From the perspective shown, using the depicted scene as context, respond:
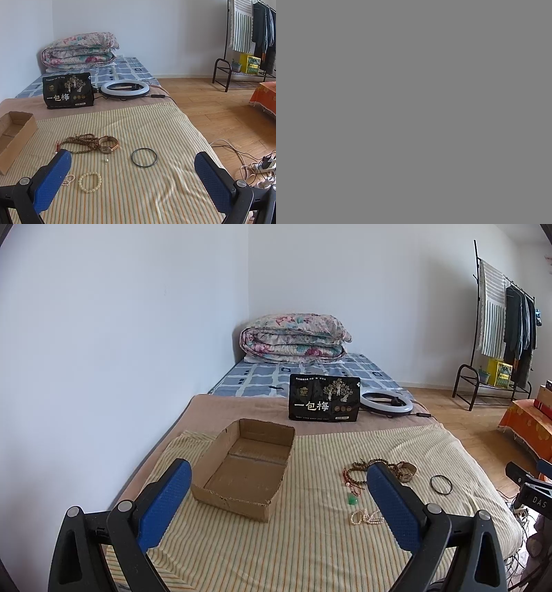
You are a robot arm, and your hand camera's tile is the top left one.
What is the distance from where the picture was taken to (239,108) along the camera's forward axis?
1.315m

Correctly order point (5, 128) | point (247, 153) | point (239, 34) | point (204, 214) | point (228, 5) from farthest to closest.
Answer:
point (239, 34), point (228, 5), point (247, 153), point (5, 128), point (204, 214)

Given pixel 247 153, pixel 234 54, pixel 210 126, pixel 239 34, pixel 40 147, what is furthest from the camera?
pixel 234 54

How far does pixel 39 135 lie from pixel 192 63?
2063mm

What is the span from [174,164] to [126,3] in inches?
70.59

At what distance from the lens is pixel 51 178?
0.243ft

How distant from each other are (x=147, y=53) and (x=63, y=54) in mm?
1042

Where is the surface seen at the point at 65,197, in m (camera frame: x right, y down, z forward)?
(-0.163, 0.199, 0.271)

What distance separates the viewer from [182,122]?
543 millimetres

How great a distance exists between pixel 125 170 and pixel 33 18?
1458mm

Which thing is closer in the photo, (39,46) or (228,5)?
(39,46)

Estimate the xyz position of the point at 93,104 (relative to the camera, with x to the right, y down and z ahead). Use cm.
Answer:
(-19.9, -3.1, 65.4)

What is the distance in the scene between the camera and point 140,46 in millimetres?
1741

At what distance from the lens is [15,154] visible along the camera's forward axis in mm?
335

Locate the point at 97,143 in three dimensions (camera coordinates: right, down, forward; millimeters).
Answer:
(-116, 89, 410)

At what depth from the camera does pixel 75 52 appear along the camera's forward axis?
1206mm

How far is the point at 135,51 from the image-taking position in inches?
69.58

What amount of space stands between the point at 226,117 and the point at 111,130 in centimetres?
111.9

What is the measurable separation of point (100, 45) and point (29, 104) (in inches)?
32.32

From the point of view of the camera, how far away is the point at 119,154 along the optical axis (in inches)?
15.98

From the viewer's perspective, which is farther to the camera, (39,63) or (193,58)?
(193,58)

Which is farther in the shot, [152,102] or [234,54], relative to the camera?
[234,54]

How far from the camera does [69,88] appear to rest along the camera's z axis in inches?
23.69
